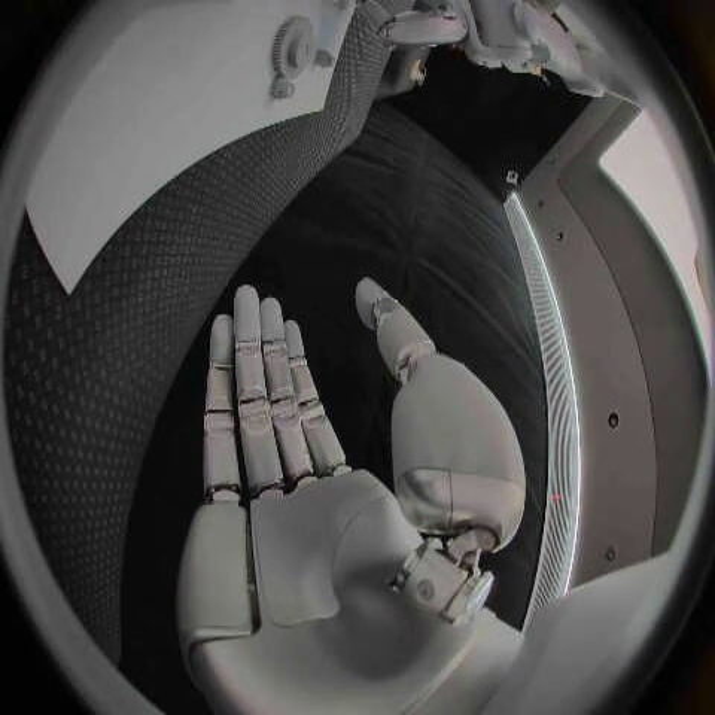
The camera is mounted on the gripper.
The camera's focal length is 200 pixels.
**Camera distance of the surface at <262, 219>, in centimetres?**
27.6

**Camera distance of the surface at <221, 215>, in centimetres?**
17.8

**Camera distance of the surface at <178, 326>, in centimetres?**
17.7

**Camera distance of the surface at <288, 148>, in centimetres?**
23.6

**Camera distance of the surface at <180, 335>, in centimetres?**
18.8

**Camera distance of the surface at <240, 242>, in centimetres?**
24.5

